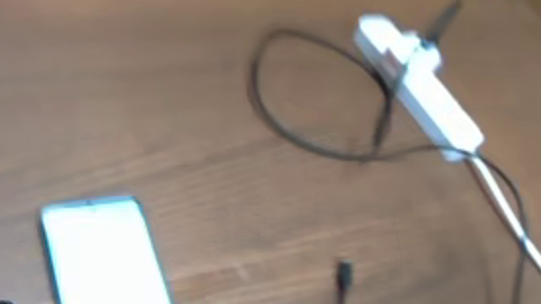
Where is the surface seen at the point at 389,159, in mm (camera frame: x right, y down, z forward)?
(130, 8, 686)

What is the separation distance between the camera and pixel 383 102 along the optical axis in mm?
742

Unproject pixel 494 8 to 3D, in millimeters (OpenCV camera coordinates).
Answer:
(373, -237, 1013)

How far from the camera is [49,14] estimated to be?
2.059 ft

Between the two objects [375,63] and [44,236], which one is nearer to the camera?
[44,236]

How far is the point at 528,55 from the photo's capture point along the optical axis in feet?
3.149

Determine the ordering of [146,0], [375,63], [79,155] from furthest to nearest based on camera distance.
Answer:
[375,63], [146,0], [79,155]

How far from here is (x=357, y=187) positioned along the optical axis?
0.643 m

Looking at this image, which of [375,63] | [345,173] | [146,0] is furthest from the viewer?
[375,63]

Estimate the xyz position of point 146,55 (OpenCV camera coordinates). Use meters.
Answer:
(-0.121, -0.096, 0.643)

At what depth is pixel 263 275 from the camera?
0.540 metres

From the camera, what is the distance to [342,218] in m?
0.609

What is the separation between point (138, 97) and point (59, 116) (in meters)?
0.076

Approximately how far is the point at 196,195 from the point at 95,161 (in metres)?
0.089

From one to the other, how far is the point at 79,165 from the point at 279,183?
0.179m

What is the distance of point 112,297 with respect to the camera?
0.473 metres

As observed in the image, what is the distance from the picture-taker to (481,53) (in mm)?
908

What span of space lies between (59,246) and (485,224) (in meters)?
0.435

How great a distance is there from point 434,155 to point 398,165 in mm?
60

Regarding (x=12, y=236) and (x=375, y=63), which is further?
(x=375, y=63)

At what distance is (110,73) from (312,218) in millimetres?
233

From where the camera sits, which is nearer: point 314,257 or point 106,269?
point 106,269

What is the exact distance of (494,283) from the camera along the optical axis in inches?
25.06
